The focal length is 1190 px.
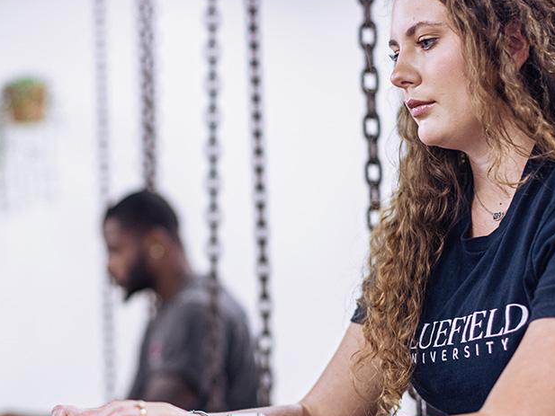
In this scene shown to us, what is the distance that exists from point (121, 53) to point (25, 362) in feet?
4.74

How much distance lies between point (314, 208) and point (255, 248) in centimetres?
34

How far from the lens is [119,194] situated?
210 inches

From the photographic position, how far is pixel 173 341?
3702 millimetres

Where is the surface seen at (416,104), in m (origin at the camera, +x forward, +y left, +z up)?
(1.67, -0.19, 0.14)

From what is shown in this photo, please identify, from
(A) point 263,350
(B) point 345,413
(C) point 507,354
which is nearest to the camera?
(C) point 507,354

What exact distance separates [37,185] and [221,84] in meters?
0.96

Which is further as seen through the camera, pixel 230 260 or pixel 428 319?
pixel 230 260

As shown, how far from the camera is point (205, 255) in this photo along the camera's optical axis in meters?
5.34

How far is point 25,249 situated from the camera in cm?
513

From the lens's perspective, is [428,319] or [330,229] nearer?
[428,319]

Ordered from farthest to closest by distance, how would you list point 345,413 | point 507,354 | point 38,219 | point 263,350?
point 38,219 → point 263,350 → point 345,413 → point 507,354

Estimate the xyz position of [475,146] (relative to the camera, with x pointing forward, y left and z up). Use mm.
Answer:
(1663, -274, 86)

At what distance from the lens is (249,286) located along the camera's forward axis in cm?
539

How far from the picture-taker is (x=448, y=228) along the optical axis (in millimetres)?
1729

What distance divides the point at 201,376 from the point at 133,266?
1.74 ft

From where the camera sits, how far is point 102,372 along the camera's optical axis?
5.21m

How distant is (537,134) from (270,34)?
13.2ft

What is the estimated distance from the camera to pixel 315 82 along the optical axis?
5.52 meters

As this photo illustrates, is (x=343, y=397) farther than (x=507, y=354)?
Yes

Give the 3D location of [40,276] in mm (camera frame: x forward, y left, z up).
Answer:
(5139, 1035, -298)

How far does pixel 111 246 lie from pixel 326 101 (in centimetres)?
180

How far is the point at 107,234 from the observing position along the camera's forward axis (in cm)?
402
